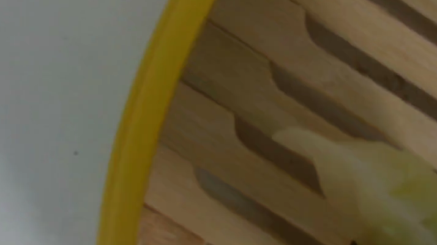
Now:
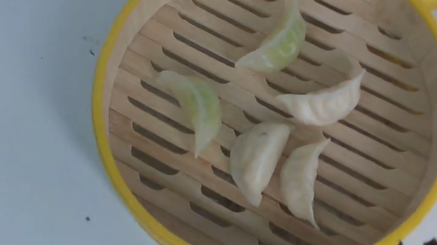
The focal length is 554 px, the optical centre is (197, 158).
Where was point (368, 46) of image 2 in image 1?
out of view
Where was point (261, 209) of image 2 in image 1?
out of view
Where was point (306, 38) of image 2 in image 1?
out of view
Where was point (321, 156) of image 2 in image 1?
out of view
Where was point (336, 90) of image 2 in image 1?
out of view
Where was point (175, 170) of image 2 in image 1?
out of view
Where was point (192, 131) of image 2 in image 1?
out of view
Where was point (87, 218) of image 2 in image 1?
out of view
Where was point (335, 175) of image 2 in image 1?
out of view
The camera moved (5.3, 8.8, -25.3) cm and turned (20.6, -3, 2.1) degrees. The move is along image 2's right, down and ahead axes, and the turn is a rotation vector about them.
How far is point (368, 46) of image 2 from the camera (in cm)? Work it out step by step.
In image 1: out of view, so can't triangulate
Estimated depth ≈ 37.5 cm
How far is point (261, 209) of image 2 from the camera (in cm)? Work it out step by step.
In image 1: out of view, so can't triangulate
Estimated depth ≈ 35.0 cm
